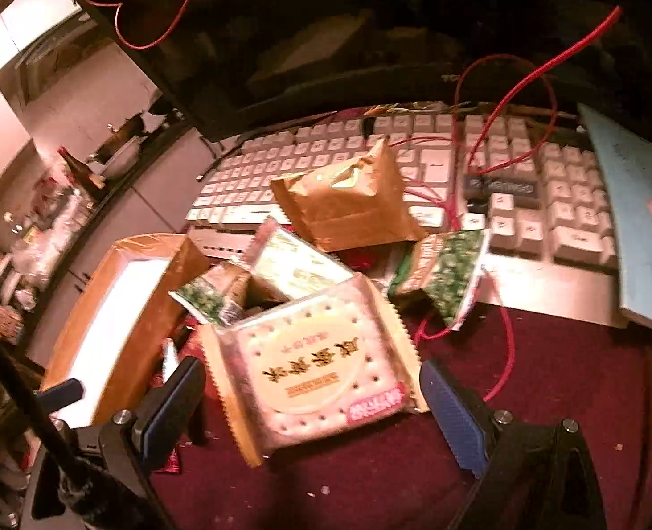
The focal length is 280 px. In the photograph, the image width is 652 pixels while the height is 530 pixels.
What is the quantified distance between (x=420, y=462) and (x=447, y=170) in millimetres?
173

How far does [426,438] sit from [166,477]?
177mm

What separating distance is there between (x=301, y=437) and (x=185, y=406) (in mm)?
57

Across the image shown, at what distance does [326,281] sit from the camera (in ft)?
0.495

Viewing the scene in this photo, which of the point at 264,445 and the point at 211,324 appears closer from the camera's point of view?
the point at 264,445

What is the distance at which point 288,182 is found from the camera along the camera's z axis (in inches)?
5.92

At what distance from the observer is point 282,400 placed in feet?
0.373

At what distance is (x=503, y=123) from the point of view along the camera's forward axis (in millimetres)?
160

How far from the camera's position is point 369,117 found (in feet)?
0.740

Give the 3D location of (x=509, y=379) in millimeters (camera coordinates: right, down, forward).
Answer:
(92, 54, 105)

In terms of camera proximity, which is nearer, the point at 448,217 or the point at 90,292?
the point at 448,217

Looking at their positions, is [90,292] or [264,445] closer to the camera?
[264,445]

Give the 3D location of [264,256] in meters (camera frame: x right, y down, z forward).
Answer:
(-0.039, -0.006, 0.171)

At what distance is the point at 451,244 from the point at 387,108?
17.9 cm

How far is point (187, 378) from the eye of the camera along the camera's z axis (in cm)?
8.6

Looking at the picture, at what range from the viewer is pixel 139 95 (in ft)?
3.281

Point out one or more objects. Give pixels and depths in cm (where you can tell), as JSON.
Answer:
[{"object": "red wire", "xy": [510, 345]}, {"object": "white keyboard", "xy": [404, 166]}, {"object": "blue notebook", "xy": [627, 203]}, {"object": "round-cracker packet", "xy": [315, 372], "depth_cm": 11.6}]

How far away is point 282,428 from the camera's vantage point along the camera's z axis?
110mm
